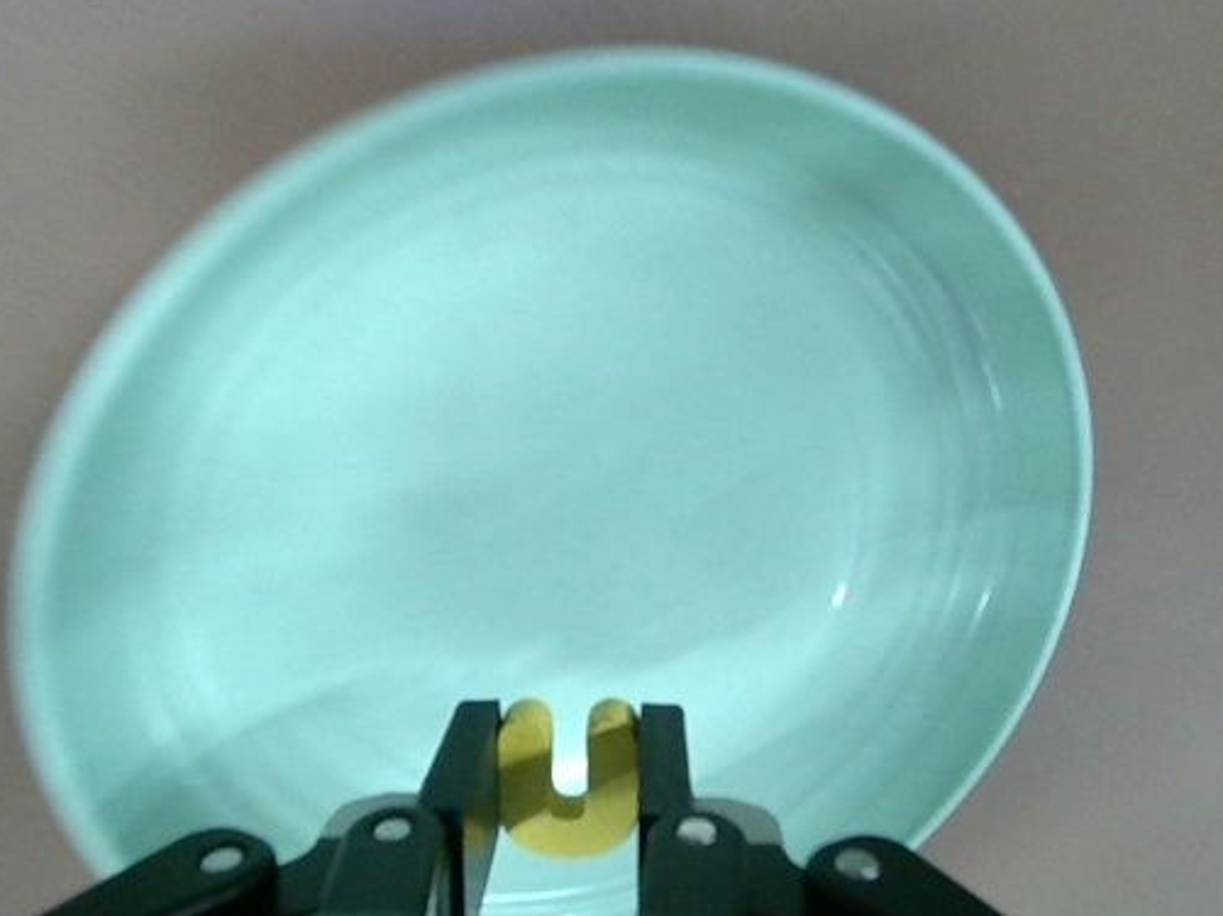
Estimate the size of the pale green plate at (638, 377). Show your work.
Actual size ≈ 18.6 cm
Edge pixels: (38, 468), (1087, 442)
Size in the image = √((1087 − 38)² + (468 − 442)²) = 1049 px
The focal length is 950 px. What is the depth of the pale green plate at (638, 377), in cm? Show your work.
Distance = focal length × actual size / size in the image = 950 × 18.6 / 1049 = 16.8 cm
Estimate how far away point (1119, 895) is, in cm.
29.9
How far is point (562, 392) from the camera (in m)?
0.177
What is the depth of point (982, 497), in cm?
20.6
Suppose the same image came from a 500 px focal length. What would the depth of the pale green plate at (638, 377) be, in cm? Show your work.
Distance = focal length × actual size / size in the image = 500 × 18.6 / 1049 = 8.9 cm
